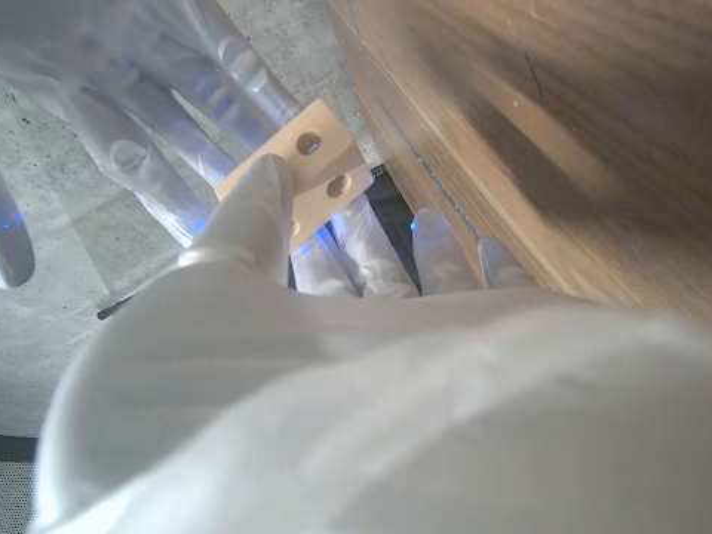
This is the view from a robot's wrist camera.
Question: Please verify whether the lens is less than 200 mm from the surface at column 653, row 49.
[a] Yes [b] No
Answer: [a] Yes

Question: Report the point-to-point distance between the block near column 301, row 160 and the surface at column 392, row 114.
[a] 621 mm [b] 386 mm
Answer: [b] 386 mm

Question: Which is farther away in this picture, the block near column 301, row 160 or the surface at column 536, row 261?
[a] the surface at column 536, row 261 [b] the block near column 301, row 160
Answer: [a] the surface at column 536, row 261

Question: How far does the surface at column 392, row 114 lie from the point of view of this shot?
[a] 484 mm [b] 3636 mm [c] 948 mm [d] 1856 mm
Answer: [a] 484 mm

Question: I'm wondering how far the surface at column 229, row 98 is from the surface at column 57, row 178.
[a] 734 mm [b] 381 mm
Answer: [a] 734 mm

